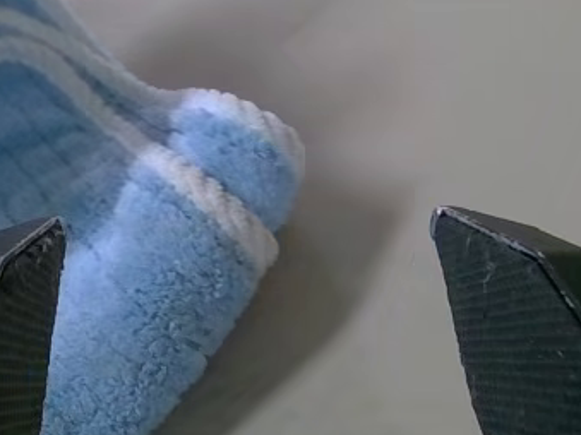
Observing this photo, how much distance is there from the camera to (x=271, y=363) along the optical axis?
0.567ft

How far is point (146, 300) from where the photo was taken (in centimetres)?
16.2

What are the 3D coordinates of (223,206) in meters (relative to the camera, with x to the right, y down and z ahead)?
(-0.017, -0.003, 0.166)

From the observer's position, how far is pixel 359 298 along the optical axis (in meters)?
0.177

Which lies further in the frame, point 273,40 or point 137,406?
point 273,40

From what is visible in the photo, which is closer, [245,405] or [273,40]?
[245,405]

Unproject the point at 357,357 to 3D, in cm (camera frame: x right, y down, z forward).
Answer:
(1.5, 3.3, 17.0)

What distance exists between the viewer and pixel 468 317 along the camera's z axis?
0.099m

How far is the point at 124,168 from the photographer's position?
0.182 meters

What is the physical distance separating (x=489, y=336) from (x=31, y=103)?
143 mm

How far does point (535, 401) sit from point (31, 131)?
0.500 ft

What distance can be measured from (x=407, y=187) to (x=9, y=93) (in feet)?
0.373

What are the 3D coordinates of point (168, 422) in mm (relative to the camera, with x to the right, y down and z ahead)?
(-31, 51, 171)

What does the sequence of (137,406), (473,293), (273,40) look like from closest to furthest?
(473,293), (137,406), (273,40)

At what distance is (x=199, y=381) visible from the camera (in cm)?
17.4

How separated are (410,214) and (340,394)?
0.051 metres

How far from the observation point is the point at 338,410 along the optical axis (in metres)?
0.164

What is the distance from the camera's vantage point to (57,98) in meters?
0.186

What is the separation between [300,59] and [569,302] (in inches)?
6.92

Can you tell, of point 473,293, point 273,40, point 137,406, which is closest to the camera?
point 473,293

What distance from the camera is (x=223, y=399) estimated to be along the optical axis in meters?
0.171
